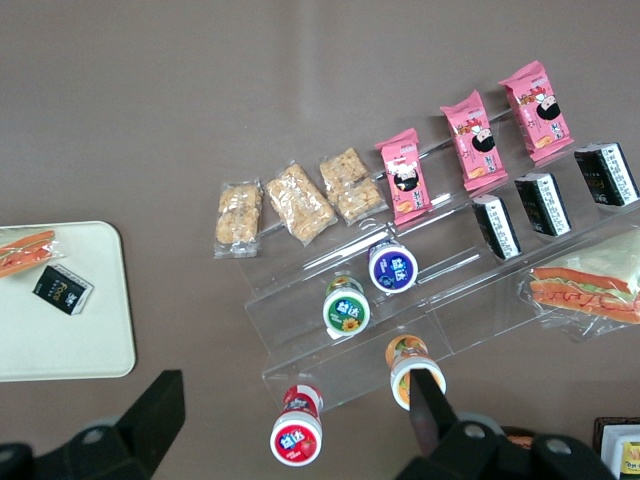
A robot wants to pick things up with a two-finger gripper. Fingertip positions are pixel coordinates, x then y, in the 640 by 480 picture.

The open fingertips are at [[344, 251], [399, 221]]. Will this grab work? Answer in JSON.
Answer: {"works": false, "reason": "slips"}

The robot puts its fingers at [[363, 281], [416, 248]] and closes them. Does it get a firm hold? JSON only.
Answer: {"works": true}

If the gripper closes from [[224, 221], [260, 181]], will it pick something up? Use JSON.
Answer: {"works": false, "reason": "finger_hits_object"}

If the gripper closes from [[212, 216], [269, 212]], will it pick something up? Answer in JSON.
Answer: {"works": true}

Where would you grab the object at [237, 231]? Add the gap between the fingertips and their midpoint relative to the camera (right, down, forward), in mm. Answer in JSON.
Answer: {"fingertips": [[213, 219], [266, 219]], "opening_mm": 83, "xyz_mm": [-130, -32, 595]}

